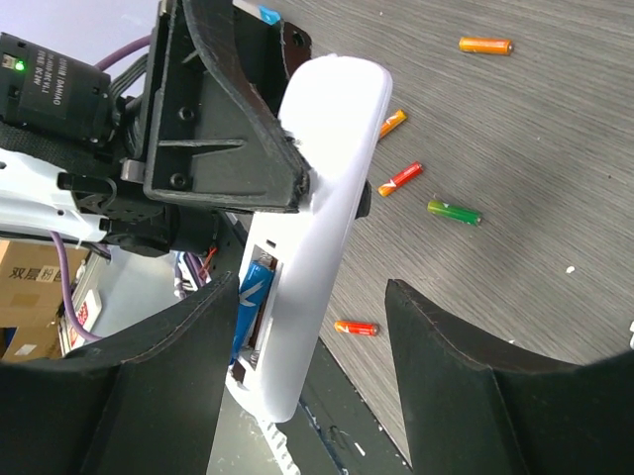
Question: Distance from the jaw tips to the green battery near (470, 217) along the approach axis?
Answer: The forward distance from the fingertips along the gripper's axis to the green battery near (470, 217) is 0.117m.

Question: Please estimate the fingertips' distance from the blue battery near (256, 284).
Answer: Distance from the fingertips to the blue battery near (256, 284): 0.021m.

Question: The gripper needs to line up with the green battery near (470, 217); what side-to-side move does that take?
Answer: The left/right gap between the gripper fingers and the green battery near (470, 217) measures 0.117m to the right.

